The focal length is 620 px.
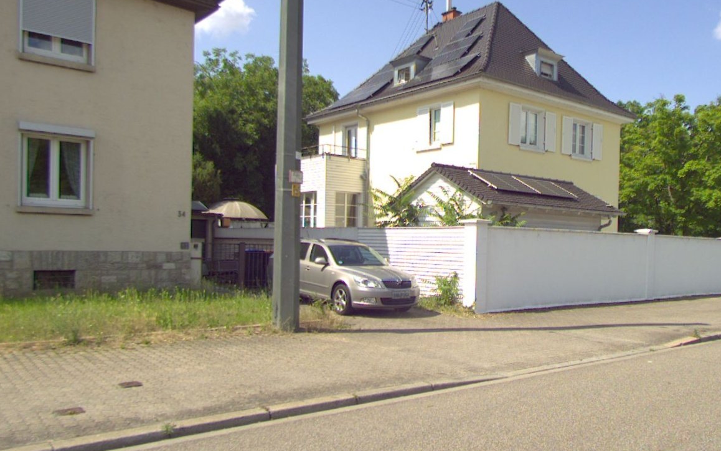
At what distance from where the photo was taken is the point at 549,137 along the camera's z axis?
23.4m

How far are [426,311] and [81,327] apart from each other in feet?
22.6

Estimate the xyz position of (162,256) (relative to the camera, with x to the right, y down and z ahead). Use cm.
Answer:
(-462, 71, 1494)

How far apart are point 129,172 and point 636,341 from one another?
11.3 metres

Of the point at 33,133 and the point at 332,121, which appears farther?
the point at 332,121

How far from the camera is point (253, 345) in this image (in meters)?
8.67

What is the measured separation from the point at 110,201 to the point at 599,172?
19281mm

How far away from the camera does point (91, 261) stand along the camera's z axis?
14053mm

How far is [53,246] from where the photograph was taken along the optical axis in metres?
13.7

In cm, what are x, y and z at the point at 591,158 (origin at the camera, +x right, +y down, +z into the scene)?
(960, -266, 2503)

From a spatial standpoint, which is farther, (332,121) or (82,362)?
(332,121)

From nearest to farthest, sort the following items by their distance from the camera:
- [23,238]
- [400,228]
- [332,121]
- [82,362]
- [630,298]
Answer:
1. [82,362]
2. [23,238]
3. [400,228]
4. [630,298]
5. [332,121]

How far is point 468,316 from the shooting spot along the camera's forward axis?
12.6m

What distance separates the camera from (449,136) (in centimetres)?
2231

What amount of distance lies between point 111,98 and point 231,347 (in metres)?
8.25

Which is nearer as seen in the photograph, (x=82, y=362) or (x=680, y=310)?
(x=82, y=362)

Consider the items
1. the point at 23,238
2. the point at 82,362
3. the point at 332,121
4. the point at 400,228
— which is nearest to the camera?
the point at 82,362

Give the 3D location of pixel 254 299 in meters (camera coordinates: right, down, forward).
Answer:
(-2.09, 1.43, 12.50)

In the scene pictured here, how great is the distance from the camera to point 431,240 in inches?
581

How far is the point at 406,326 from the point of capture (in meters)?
11.0

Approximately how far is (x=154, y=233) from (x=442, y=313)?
6983mm

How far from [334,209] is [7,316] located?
1756 centimetres

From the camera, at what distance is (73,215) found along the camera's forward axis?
45.4 feet
